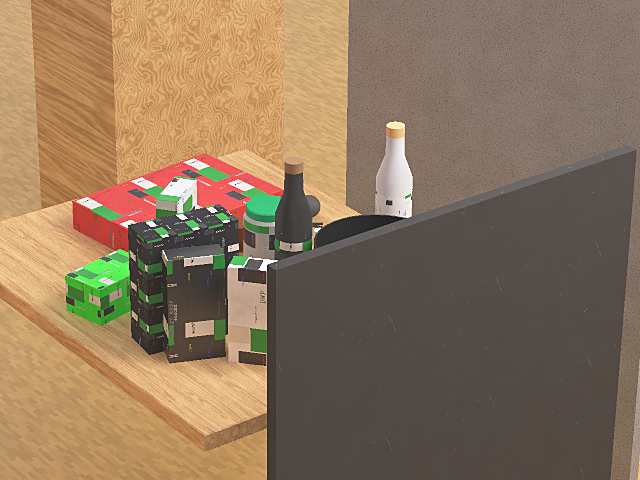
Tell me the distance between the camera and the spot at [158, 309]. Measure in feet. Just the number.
11.1
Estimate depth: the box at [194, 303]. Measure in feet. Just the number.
11.0
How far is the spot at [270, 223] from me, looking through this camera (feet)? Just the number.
11.8
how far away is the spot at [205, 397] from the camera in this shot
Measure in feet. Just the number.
10.8
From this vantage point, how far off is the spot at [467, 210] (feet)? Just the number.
10.1
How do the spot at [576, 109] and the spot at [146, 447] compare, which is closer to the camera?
spot at [576, 109]
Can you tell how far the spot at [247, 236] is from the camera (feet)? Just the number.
11.9
